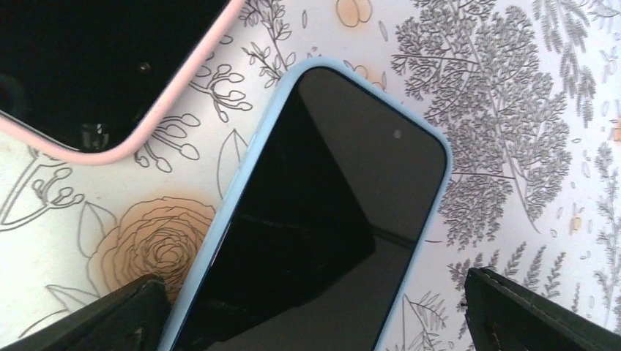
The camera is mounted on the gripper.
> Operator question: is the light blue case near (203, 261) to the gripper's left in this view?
yes
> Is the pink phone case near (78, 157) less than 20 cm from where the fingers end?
yes
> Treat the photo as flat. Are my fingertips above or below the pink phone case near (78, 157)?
below
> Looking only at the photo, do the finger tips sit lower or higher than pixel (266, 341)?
higher
